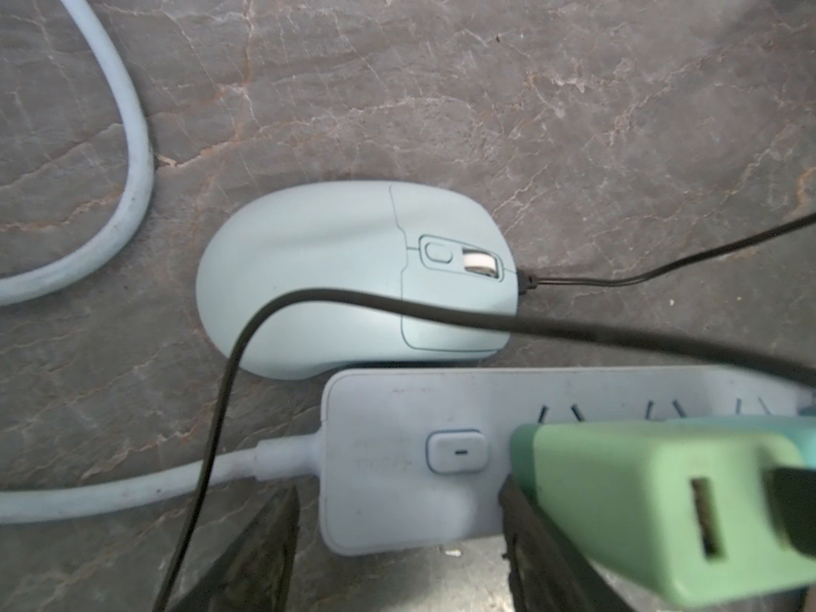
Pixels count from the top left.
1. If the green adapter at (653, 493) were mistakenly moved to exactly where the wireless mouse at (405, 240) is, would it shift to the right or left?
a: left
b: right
a
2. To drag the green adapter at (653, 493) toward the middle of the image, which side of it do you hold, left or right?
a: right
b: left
b
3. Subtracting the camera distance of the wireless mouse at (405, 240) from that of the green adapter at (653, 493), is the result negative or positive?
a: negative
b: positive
a
